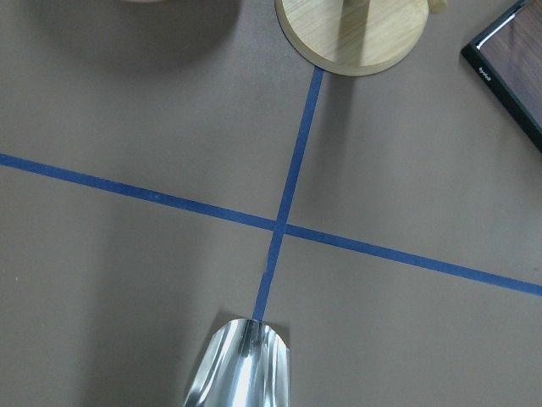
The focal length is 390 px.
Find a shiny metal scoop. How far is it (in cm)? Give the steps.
Pixel: (243, 372)
Opposite edges: (201, 362), (289, 362)
Apparent size = 289 − 201 = 88 px
Physical size ≈ 7.9 cm
Depth = focal length × physical size ÷ apparent size = 390 × 7.9 ÷ 88 = 35.0 cm
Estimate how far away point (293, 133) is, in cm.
37.4
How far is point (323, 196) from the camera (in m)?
0.374
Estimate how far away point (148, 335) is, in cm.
35.8
